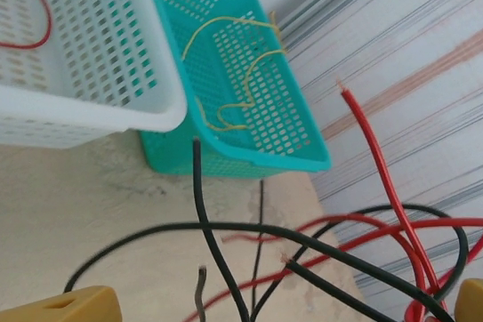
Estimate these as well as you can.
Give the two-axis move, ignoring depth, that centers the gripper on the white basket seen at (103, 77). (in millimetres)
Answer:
155 mm left, 14 mm up.
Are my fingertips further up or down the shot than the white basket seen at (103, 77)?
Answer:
Down.
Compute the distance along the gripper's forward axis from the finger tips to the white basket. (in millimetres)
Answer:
230 mm.
